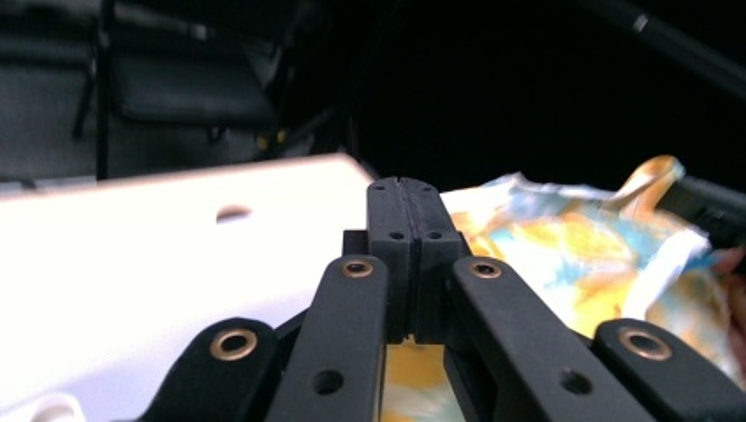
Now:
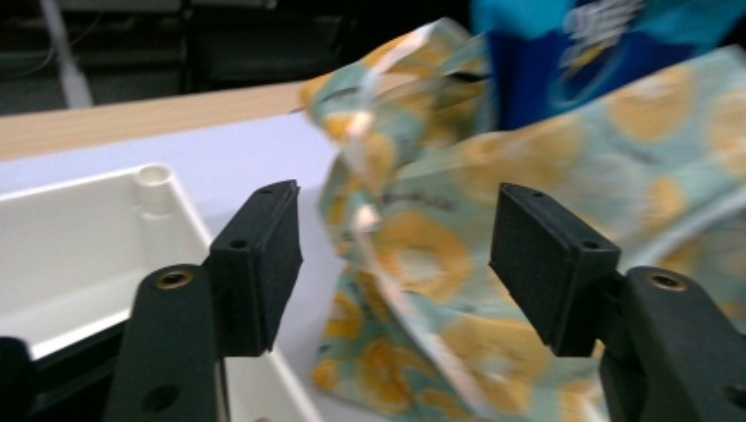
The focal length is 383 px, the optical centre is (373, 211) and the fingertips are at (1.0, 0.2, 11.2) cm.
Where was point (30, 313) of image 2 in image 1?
out of view
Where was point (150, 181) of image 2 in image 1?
[52, 419]
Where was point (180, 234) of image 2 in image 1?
out of view
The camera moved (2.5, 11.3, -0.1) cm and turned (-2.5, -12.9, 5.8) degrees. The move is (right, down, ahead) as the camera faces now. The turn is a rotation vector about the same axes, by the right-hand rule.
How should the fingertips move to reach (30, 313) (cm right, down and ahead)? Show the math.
In image 1: out of view, so can't triangulate
Depth ≈ 20.9 cm
Right of the camera ≈ -18.9 cm
Down from the camera ≈ 5.7 cm
From the fingertips = (right, down, depth) - fingertips = (-18.9, 5.7, 20.9) - (1.0, 0.2, 11.2) = (-19.9, 5.5, 9.7) cm
Would the fingertips close on that exact spot? no
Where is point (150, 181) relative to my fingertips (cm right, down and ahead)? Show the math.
In image 1: (52, 419)
Lens distortion: small
Corrected for the turn = (52, 419) rotated by (2.5, 12.9, -5.8) degrees = (199, 394)
Disparity in y = 394 - 181 = 213 px
Pixels from centre = 394 - 211 = 183 px
Depth = (focal length · move down - pixels from centre · move ahead) / disparity = (383 · 11.3 - 183 · (-0.1)) / 213 = (4327.9 - (-18.3)) / 213 = 4346.2 / 213 = 20.4 cm
Right of the camera = (x - centre x) · depth / focal length = (150 - 373) · 20.4 / 383 = -11.9 cm
Down from the camera = (y - centre y) · depth / focal length = (181 - 211) · 20.4 / 383 = -1.6 cm
From the fingertips = (right, down, depth) - fingertips = (-11.9, -1.6, 20.4) - (1.0, 0.2, 11.2) = (-12.9, -1.8, 9.2) cm
Would the fingertips close on that exact spot? no
